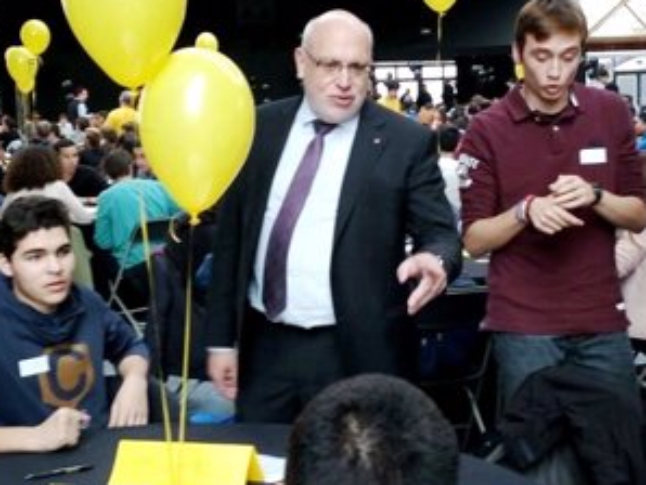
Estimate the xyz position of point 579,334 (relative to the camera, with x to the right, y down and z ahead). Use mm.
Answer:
(747, 268, 3066)

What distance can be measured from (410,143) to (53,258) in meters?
1.03

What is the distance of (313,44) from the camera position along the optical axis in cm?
286

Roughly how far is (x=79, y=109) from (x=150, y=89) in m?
13.9

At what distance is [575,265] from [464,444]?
1717mm

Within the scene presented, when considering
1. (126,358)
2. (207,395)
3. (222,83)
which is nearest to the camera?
(222,83)

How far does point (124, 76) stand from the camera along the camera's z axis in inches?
101

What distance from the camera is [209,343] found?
112 inches

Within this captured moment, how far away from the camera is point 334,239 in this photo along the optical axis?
285 cm

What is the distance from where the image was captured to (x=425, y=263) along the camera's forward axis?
2667mm

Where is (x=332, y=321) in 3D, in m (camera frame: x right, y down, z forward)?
(0.03, 0.22, 2.86)

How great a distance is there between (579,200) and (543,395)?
2.37 feet

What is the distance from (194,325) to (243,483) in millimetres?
1962

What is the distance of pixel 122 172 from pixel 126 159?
0.09m

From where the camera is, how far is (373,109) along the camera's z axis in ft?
9.92

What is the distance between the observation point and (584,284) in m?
3.06

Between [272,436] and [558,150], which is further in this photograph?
[558,150]

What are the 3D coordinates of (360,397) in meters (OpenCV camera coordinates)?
(0.04, 0.15, 1.05)

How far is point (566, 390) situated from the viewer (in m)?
2.16

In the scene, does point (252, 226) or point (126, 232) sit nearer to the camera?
point (252, 226)

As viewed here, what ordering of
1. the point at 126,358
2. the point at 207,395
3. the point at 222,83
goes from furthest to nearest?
the point at 207,395
the point at 126,358
the point at 222,83

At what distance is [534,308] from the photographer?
10.1ft

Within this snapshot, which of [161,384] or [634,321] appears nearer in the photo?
[161,384]
